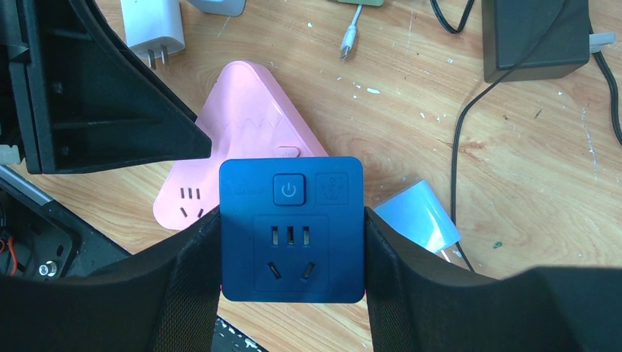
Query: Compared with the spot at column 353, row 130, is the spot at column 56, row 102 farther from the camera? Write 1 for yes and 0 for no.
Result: 0
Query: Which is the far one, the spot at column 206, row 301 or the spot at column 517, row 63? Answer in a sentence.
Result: It would be the spot at column 517, row 63.
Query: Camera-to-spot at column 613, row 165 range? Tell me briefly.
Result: 18.9 centimetres, roughly.
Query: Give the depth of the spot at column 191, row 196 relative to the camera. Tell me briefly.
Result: Around 22.2 centimetres.
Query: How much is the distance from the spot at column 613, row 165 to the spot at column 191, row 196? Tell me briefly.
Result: 27.1 centimetres
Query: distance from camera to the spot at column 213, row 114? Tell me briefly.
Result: Approximately 20.7 centimetres.
